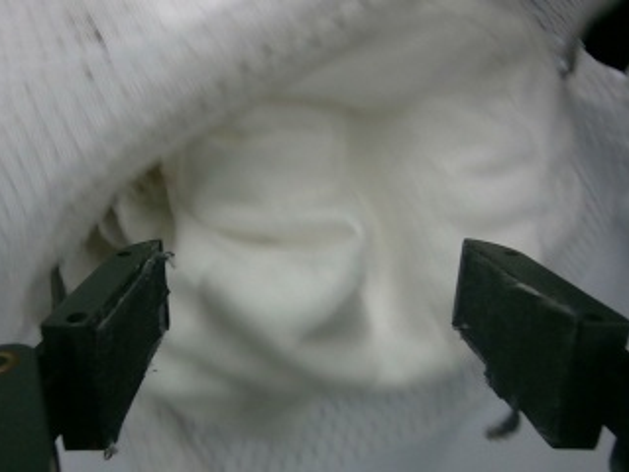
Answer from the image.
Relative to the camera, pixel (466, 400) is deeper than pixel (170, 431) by 32 mm.
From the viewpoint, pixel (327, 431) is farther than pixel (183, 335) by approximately 26 mm.
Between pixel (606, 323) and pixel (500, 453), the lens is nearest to pixel (606, 323).
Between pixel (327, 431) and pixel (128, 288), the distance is 128 mm.
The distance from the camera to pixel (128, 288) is 78 mm.
